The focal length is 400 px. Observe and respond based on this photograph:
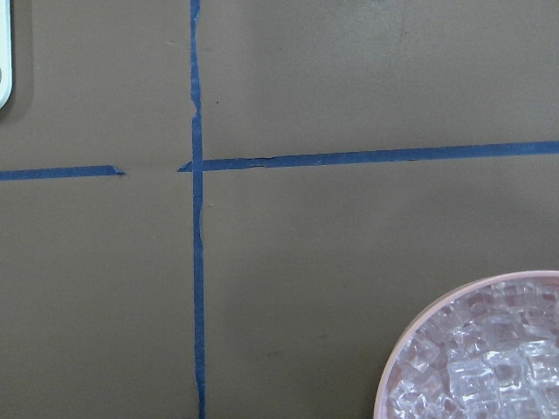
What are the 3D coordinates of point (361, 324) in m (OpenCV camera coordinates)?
(0.069, 0.100, 0.348)

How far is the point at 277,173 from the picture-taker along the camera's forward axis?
0.364 meters

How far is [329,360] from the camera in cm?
35.3

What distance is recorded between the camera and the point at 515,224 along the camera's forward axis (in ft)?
1.074

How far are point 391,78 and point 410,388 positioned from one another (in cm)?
24.8

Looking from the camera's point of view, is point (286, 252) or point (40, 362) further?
point (40, 362)

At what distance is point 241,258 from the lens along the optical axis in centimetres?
36.9

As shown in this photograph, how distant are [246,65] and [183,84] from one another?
63 millimetres

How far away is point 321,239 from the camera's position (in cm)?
35.6

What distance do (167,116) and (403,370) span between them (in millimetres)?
298

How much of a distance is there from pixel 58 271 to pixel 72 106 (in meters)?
0.165

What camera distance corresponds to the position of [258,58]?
1.208 ft

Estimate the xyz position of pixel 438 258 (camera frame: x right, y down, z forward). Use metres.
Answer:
(0.132, 0.042, 0.338)

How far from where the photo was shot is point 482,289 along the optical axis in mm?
282

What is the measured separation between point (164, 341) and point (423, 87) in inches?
12.86

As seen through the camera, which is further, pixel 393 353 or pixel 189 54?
pixel 189 54

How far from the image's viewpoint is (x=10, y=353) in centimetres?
41.1

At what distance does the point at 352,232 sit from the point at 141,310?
0.213 m

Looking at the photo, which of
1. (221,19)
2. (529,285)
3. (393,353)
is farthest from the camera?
(221,19)

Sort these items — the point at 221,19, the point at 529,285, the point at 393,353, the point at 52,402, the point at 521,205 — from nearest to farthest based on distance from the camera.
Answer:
the point at 393,353 → the point at 529,285 → the point at 521,205 → the point at 221,19 → the point at 52,402

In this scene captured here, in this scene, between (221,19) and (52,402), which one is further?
(52,402)

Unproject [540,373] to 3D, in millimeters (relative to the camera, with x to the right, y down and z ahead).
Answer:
(170, 108, 264)

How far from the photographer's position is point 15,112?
0.414 metres
